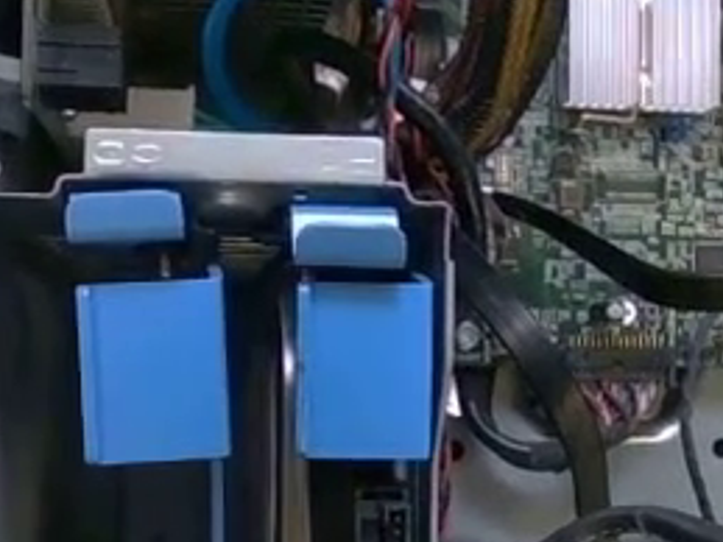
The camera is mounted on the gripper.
Range to the point at [182, 6]?
A: 0.121m
B: 0.251m
B
The board at [716, 37] — depth?
A: 0.109m
B: 0.310m
C: 0.154m
D: 0.219m
B
Distance of the point at [185, 205] from the lens?
A: 0.162m
B: 0.106m
A
